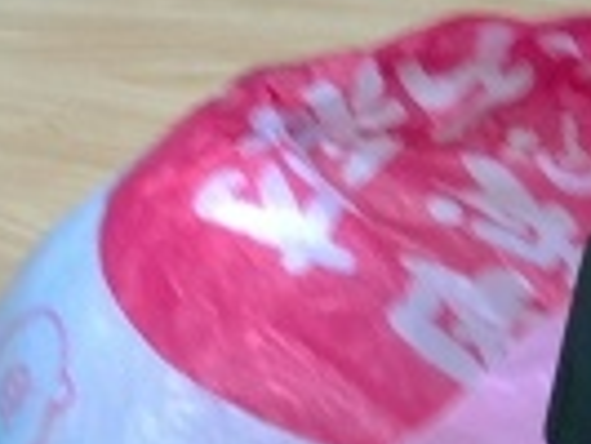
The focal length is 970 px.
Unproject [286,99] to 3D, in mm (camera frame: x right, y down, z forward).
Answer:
(-3, -33, 272)

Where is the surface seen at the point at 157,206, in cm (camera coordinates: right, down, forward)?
(-3.7, -0.4, 25.8)

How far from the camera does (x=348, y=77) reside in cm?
27.9

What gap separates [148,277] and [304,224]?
4.2 cm

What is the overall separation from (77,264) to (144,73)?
0.278 meters

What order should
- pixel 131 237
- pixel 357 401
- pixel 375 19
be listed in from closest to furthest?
pixel 357 401, pixel 131 237, pixel 375 19

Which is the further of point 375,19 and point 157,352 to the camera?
point 375,19

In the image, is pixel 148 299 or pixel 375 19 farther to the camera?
pixel 375 19

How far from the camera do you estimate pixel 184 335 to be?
238 millimetres

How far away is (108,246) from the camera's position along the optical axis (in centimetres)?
26.2

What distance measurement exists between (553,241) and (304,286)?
0.072 meters

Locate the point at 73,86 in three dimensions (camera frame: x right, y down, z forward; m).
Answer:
(-0.124, -0.076, 0.530)

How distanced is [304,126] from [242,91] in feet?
0.067

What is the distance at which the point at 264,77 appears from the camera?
0.277 m

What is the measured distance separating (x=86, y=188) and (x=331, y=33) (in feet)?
0.523

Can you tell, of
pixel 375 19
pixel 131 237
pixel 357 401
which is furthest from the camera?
pixel 375 19

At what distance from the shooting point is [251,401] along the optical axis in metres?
0.229

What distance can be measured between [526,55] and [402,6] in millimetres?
261

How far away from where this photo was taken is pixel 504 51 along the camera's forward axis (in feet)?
0.942

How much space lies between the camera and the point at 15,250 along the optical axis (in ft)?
1.438

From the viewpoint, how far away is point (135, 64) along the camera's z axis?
1.768 feet

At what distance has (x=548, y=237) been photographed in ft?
0.900
